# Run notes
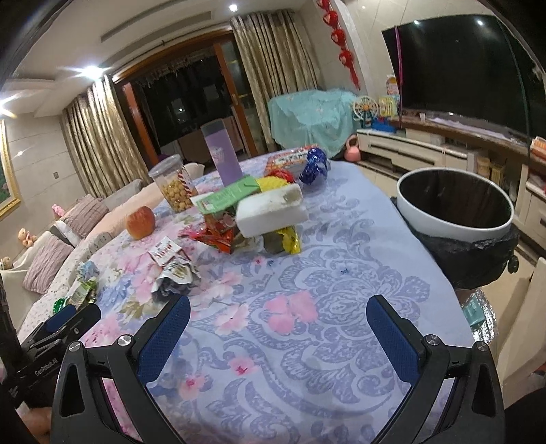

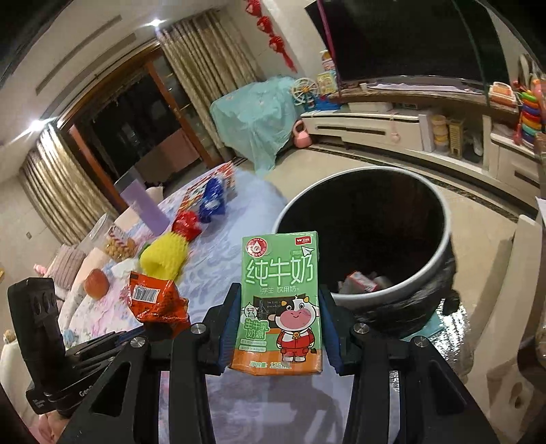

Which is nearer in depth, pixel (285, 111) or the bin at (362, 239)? The bin at (362, 239)
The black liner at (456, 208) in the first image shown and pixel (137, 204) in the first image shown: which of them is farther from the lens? Pixel (137, 204) in the first image shown
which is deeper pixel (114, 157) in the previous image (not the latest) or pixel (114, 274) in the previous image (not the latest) Pixel (114, 157) in the previous image (not the latest)
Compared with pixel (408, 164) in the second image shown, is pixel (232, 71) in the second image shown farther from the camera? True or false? True
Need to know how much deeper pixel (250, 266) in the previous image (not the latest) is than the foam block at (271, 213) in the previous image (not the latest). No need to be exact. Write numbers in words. Four centimetres
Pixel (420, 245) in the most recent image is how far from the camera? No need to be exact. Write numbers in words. Twenty-three centimetres
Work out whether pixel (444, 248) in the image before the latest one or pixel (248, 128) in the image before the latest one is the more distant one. Pixel (248, 128) in the image before the latest one
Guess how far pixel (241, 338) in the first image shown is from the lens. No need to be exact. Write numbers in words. Eighteen centimetres
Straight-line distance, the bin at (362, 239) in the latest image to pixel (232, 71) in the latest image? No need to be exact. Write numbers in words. Two hundred seventy-five centimetres
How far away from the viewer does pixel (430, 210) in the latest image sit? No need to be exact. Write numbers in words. Nineteen centimetres
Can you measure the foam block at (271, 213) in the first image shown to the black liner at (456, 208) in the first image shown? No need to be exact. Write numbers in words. Thirty-five centimetres
